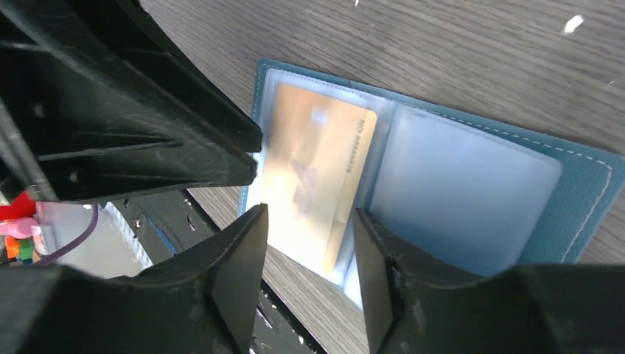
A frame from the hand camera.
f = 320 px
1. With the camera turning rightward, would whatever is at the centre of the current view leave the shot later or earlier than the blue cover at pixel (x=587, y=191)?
earlier
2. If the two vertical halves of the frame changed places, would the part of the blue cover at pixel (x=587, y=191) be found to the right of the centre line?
no
